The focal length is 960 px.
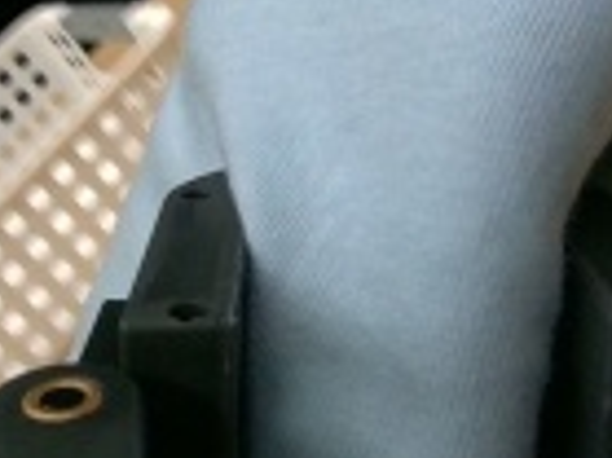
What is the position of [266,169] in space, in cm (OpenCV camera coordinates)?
(-0.4, -0.6, 9.1)

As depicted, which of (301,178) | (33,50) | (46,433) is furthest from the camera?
(33,50)

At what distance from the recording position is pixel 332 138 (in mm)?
87

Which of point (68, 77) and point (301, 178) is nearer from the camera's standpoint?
point (301, 178)

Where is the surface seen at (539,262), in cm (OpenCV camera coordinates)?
(1.9, 0.3, 8.0)

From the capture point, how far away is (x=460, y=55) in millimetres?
81

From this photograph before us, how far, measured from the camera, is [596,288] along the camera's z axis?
3.18 inches

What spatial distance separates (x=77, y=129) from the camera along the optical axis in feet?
1.225

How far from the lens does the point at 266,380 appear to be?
86mm

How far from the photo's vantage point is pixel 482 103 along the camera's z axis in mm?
80

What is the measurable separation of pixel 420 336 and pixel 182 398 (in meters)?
0.020

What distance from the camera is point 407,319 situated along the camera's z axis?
7.9cm

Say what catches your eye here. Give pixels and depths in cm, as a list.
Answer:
- cloth [411, 187]: 8.1 cm

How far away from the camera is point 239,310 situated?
7.9 cm

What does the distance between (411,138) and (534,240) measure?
0.044ft

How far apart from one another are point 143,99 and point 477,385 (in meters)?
0.328

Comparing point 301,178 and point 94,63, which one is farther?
point 94,63
